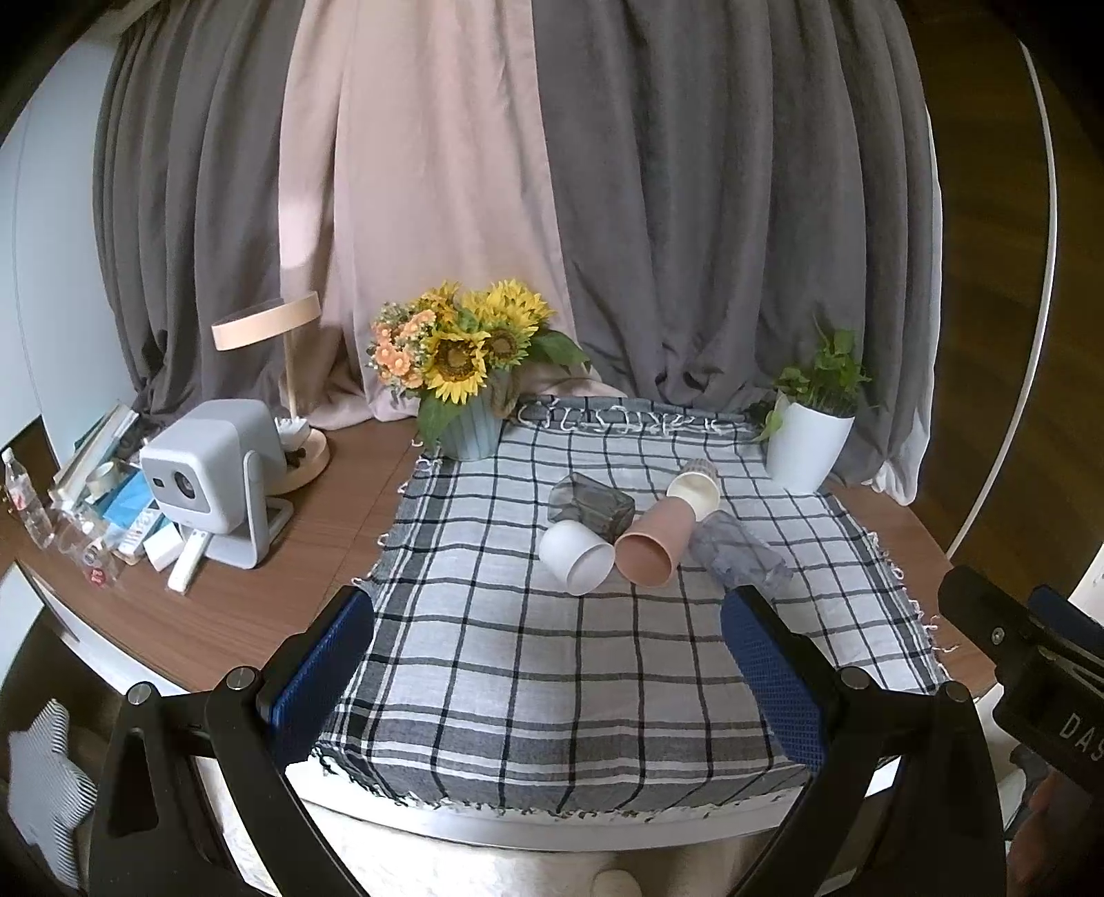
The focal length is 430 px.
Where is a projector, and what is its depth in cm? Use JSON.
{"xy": [208, 477], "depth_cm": 35.7}
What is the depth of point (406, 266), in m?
0.603
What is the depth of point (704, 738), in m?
0.305
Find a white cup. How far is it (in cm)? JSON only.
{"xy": [575, 556], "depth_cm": 42.3}
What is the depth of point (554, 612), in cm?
43.4
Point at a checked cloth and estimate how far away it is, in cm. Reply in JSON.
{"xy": [553, 663], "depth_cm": 38.0}
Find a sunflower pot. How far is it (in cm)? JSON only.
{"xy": [464, 383], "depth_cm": 51.6}
